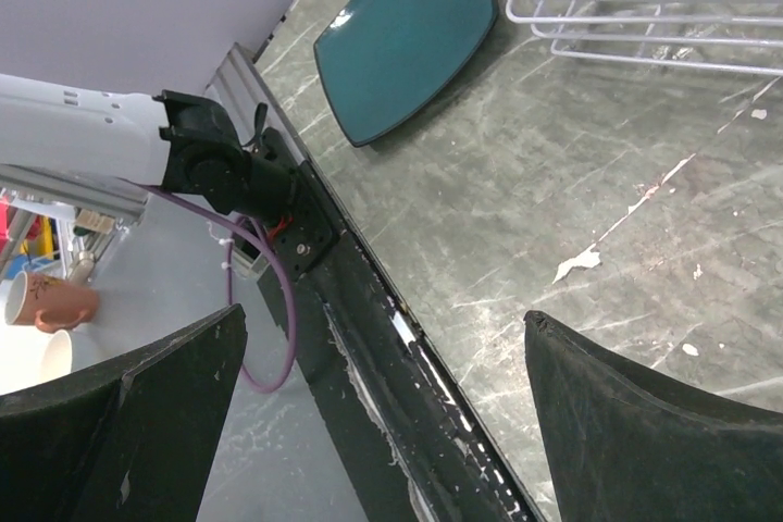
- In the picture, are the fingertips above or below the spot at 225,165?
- In the picture, the fingertips are below the spot at 225,165.
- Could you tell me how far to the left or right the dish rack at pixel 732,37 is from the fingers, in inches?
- From here, 8.3 inches right.
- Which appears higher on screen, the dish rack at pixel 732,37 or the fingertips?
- In the photo, the dish rack at pixel 732,37 appears higher than the fingertips.
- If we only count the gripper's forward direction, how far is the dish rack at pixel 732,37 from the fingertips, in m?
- 0.209 meters.
